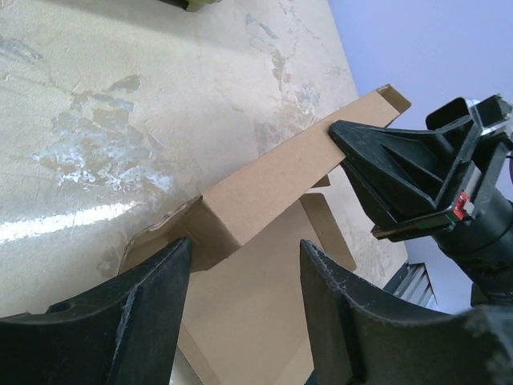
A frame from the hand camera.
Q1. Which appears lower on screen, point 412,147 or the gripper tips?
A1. the gripper tips

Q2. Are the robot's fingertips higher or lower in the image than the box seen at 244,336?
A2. higher

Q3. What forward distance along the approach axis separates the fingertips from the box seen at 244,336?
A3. 1.5cm

